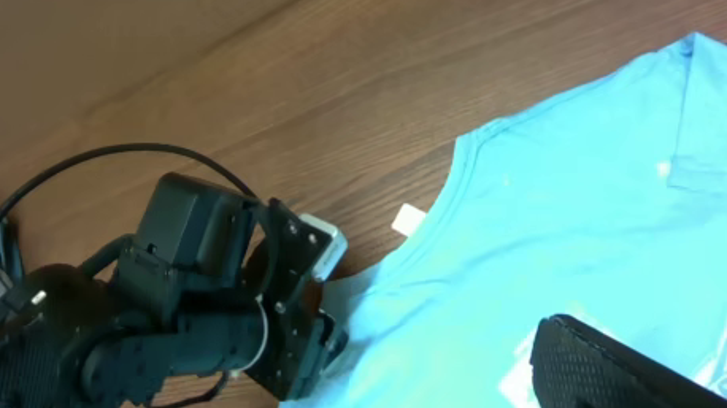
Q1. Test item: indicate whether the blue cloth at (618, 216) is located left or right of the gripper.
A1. Right

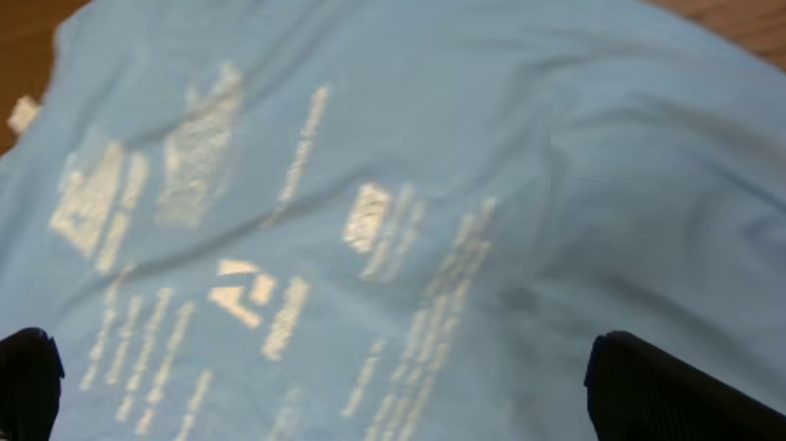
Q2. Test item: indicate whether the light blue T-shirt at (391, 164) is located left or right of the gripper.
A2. Right

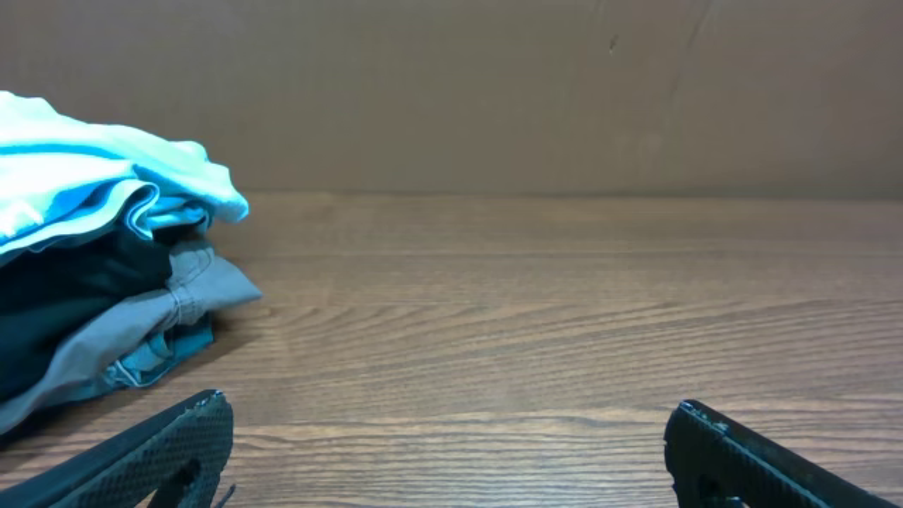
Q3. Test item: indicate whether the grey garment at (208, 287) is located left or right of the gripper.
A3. Left

